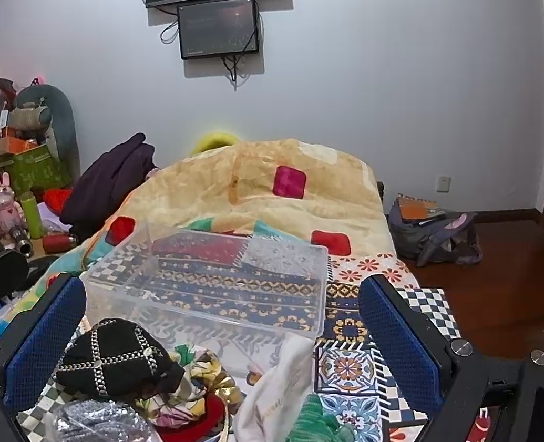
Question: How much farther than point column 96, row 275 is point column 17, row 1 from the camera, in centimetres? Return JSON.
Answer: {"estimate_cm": 94.1}

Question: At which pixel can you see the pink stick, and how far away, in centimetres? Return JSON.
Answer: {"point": null, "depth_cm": null}

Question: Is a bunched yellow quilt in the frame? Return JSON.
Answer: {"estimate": true}

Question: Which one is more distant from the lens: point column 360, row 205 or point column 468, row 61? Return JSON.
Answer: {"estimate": "point column 468, row 61"}

